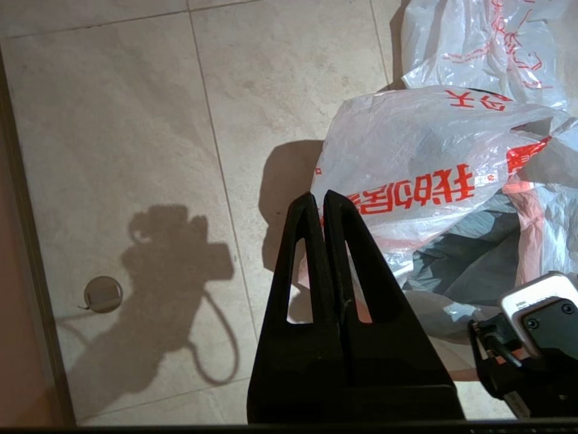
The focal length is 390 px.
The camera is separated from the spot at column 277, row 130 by 652mm.
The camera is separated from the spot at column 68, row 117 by 621mm.
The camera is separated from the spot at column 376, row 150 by 282mm.
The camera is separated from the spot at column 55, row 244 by 608mm.
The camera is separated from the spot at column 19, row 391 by 513mm.
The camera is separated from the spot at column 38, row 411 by 544mm.
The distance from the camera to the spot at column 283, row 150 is 651mm.
